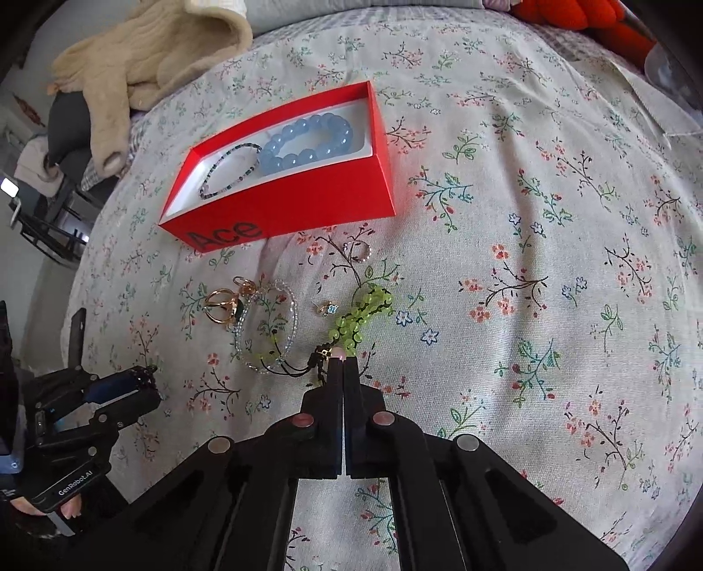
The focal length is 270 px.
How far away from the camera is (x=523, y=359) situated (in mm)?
122

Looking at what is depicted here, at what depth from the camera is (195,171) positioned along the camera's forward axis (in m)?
0.206

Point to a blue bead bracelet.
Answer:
(307, 143)

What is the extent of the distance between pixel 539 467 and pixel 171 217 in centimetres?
29.1

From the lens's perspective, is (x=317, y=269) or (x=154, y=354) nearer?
(x=317, y=269)

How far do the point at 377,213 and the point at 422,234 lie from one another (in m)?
0.033

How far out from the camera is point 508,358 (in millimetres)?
126

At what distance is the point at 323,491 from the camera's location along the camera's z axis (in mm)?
121

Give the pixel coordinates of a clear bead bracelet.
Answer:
(268,330)

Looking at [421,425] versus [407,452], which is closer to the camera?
[407,452]

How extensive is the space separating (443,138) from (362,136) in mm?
92

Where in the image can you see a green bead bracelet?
[362,314]

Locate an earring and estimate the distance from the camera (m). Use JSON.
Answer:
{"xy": [327, 307], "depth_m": 0.163}

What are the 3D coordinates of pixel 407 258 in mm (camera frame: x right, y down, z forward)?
(39, -23, 159)

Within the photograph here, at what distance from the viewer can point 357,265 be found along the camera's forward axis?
0.553 ft

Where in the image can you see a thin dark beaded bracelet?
(231,171)

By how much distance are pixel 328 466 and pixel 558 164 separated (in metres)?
0.248

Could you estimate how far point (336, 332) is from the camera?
152 mm

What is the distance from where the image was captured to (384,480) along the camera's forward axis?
0.115 m

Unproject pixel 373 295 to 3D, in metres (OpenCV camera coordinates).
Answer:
(0.018, -0.001, 0.158)

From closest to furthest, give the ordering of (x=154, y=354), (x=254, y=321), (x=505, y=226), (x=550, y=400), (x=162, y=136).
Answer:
1. (x=550, y=400)
2. (x=505, y=226)
3. (x=254, y=321)
4. (x=154, y=354)
5. (x=162, y=136)

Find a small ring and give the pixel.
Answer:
(358, 251)

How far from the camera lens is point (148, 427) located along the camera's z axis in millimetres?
177
